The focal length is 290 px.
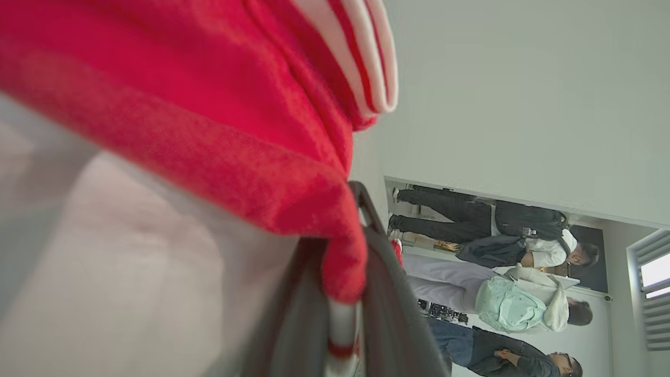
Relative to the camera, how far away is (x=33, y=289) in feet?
0.209

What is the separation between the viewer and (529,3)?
1.437 ft

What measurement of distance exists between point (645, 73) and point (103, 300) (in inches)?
29.03

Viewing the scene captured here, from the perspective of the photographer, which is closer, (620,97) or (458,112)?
(620,97)

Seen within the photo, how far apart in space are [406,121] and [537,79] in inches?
11.64

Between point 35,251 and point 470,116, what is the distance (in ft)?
2.407

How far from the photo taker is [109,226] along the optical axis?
0.078m

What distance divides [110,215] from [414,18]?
0.595 m

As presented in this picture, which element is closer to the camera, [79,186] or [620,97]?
[79,186]

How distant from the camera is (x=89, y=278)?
0.075 metres

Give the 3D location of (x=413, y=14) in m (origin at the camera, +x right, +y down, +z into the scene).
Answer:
(0.149, -0.328, 0.520)

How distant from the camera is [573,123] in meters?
0.571

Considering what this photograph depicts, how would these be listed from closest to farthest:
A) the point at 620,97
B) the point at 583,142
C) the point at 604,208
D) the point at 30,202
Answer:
the point at 30,202 < the point at 620,97 < the point at 583,142 < the point at 604,208

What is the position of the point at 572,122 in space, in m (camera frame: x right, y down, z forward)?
(0.492, -0.136, 0.572)

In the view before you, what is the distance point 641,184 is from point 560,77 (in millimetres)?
340

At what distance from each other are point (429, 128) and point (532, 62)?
0.886ft

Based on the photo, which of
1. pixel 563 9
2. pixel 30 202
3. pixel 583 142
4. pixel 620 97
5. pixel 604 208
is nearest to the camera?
pixel 30 202

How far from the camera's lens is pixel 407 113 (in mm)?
721

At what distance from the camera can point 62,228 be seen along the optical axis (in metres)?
0.068

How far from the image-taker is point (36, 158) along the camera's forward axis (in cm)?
6.1

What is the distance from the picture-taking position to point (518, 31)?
478 millimetres

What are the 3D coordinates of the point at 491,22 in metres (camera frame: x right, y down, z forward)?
(0.276, -0.293, 0.482)

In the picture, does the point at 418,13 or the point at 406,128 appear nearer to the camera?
the point at 418,13
